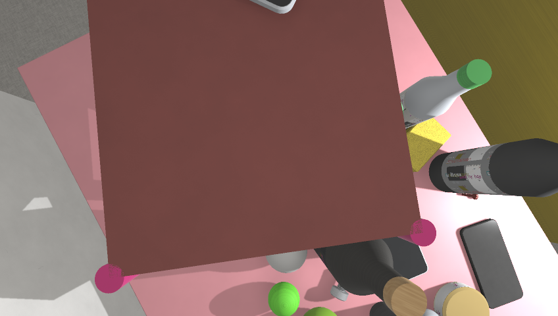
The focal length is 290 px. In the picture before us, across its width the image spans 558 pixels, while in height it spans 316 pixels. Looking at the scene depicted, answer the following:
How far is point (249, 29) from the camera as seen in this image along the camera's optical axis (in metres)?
0.234

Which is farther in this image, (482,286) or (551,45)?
(551,45)

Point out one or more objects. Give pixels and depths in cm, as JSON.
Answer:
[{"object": "bottle", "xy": [441, 91], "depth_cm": 37.7}, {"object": "phone", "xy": [491, 263], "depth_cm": 53.5}, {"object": "sponge", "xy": [425, 141], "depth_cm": 52.6}, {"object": "ball", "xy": [283, 299], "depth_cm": 47.0}]

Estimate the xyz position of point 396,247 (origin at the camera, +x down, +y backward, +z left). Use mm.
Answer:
(166, -530, -217)

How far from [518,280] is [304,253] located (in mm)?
414

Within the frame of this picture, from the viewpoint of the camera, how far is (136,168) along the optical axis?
22.0cm

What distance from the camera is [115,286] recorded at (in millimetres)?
212

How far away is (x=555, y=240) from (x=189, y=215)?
1077mm

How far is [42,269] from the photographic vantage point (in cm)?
45.6

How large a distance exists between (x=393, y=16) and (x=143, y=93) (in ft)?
1.775

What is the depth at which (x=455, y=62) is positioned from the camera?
831 mm

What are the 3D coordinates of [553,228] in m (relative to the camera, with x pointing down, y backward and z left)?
(0.199, -0.815, -0.778)

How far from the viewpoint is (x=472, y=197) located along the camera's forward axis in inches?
21.50

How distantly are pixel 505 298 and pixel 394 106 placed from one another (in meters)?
0.533

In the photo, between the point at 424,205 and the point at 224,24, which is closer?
the point at 224,24

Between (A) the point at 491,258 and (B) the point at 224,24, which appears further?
(A) the point at 491,258

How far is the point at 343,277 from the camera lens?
330mm

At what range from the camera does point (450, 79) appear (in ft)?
1.174
